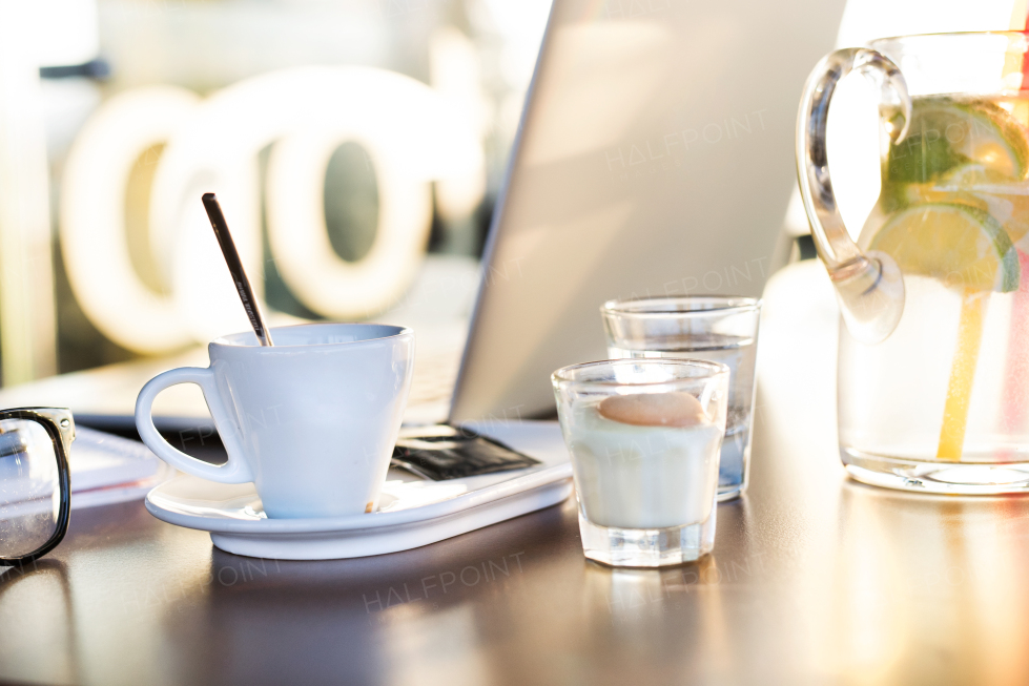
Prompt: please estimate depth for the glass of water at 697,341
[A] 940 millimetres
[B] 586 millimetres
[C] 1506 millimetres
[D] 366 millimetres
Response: B

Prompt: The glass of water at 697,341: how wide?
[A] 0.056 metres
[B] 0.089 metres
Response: A

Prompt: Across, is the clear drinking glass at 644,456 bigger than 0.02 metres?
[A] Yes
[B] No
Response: A

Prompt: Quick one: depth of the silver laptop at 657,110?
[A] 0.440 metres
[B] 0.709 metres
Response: B

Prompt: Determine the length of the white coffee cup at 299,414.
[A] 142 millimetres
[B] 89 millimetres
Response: B

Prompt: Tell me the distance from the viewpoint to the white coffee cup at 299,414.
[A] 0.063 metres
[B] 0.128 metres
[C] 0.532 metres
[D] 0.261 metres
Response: C

